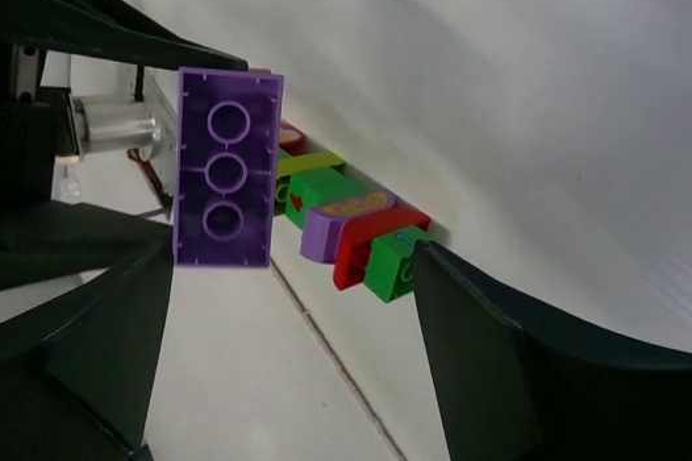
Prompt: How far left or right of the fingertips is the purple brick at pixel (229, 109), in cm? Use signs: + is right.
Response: -1.9

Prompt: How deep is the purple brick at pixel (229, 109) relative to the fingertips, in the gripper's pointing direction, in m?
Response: 0.039

